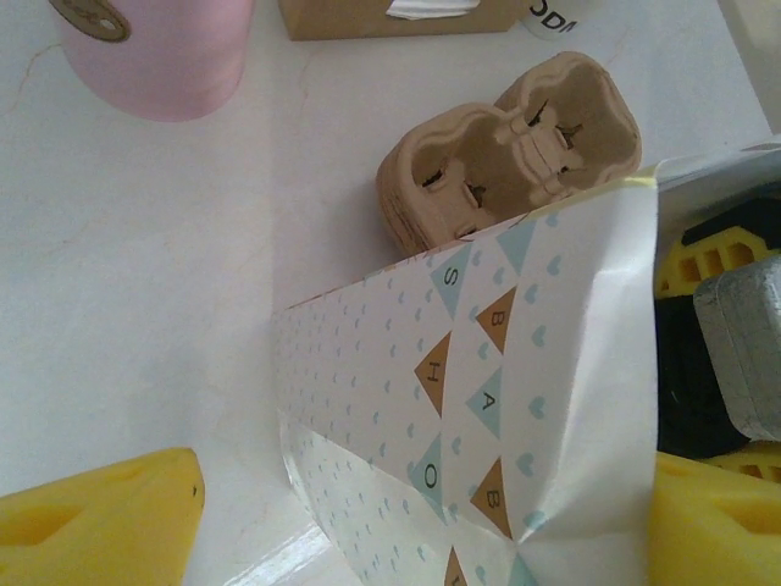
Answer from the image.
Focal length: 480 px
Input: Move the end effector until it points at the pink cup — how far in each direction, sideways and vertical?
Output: left 118mm; up 74mm
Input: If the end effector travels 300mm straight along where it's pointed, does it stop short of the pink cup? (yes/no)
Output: no
